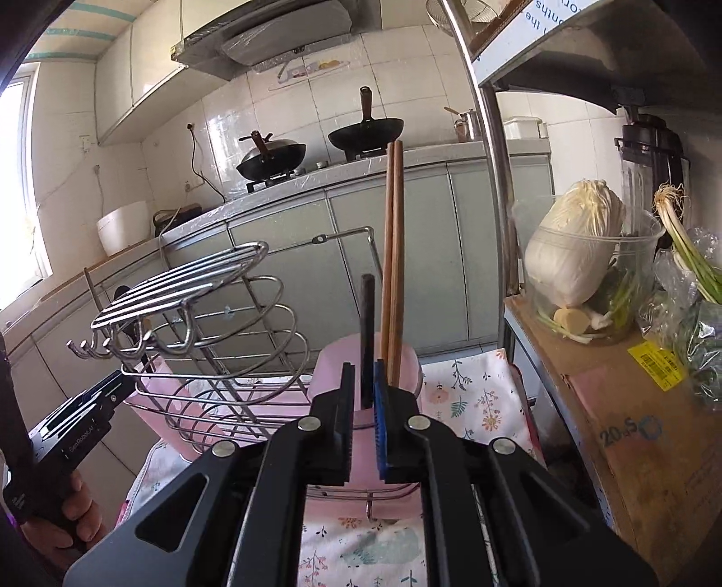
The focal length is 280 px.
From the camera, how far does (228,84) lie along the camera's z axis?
1.114 meters

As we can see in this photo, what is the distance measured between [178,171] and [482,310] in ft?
6.167

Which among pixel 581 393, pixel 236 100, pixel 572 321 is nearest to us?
pixel 581 393

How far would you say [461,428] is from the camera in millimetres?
255

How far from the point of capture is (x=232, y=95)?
3.776 feet

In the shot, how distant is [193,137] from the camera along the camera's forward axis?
1.262 meters

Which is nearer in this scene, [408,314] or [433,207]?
[433,207]

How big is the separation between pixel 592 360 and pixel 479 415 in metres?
0.161

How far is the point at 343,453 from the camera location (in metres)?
0.071

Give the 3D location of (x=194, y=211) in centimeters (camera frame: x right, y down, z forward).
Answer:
(-90.5, -46.5, 126.0)

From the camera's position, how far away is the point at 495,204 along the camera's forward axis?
15.23 inches

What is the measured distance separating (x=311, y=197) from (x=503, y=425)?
2.710 feet

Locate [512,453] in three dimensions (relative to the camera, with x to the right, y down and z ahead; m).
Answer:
(0.042, 0.044, 0.061)

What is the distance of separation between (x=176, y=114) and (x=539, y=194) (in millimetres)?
2007

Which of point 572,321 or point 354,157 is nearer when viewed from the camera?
point 572,321

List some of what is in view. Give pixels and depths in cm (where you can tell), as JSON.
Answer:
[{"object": "shelf post", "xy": [492, 149], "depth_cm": 34.4}, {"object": "dark stick", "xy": [367, 343]}]

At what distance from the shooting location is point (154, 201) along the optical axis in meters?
1.450

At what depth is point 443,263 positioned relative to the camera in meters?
0.910
